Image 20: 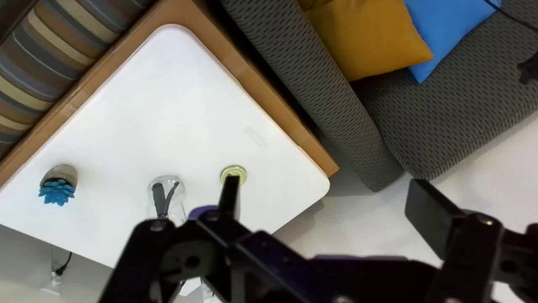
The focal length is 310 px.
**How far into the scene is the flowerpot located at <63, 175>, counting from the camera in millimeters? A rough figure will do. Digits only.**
618

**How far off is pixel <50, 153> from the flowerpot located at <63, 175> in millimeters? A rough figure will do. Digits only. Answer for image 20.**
52

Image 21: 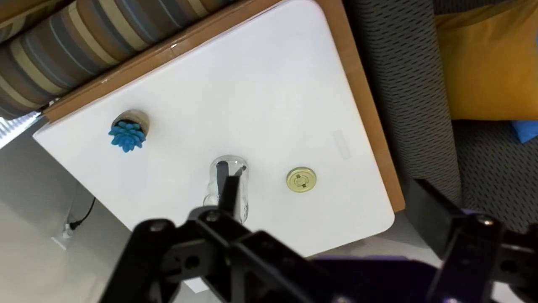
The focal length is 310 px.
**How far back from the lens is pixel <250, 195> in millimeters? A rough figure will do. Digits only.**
719

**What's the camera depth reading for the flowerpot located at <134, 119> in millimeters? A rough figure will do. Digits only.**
551

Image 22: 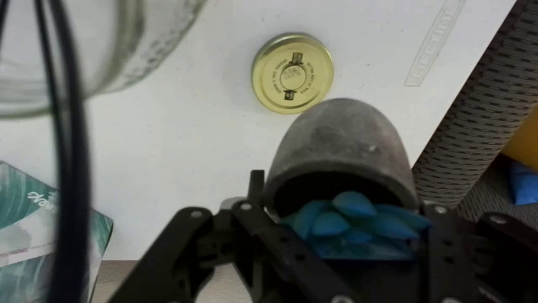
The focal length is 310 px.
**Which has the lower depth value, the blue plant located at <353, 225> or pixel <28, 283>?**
blue plant located at <353, 225>

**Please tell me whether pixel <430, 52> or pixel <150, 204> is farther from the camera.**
pixel <150, 204>

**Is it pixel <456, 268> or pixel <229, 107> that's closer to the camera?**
pixel <456, 268>

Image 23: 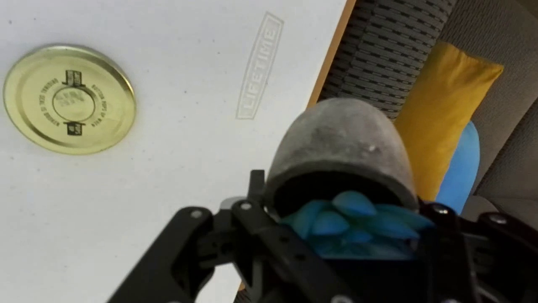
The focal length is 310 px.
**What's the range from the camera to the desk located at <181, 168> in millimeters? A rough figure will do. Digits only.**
234

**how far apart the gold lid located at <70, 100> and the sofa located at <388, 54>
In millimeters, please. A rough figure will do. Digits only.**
296

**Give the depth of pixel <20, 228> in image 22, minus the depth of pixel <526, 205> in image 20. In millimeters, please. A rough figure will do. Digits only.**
-545

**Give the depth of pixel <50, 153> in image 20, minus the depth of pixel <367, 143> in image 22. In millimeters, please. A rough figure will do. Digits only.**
509

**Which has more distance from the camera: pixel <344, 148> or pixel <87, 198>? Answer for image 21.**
pixel <87, 198>

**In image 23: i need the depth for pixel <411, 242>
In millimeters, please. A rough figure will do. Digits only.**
99

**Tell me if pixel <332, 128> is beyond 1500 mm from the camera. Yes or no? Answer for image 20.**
No.

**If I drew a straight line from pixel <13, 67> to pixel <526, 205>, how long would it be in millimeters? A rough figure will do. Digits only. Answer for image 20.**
1179

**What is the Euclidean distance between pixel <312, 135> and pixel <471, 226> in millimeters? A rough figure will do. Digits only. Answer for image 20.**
702

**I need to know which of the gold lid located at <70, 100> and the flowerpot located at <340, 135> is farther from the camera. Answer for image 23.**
gold lid

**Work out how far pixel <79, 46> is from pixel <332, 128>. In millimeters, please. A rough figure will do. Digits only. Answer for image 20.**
597

